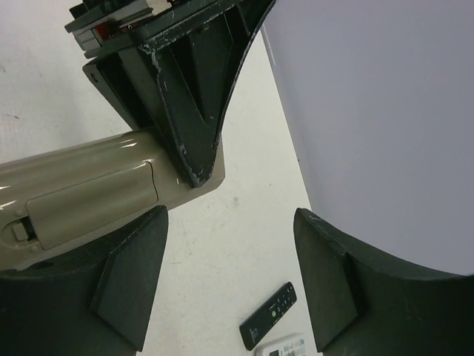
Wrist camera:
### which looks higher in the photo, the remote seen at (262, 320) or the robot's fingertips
In the photo, the robot's fingertips appear higher than the remote seen at (262, 320).

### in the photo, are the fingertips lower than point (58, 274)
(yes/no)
No.

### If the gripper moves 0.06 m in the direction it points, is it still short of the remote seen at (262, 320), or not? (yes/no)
No.

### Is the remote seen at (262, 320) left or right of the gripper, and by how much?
0.046 m to the right to line up with the remote seen at (262, 320).

